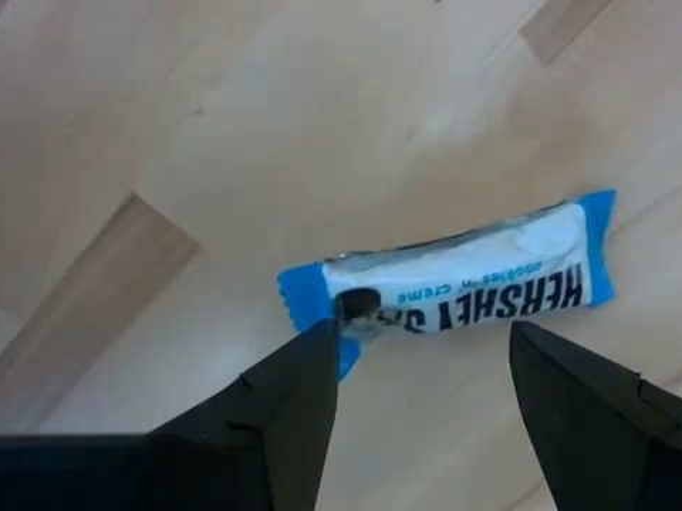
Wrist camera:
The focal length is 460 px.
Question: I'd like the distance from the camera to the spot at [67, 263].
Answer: about 132 millimeters

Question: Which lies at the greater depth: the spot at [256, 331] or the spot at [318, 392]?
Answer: the spot at [256, 331]

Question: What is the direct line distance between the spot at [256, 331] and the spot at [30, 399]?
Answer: about 73 millimeters

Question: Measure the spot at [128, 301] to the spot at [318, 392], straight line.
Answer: about 78 millimeters

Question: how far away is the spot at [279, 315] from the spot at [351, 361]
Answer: about 27 millimeters

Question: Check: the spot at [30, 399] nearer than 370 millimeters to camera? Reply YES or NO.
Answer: YES

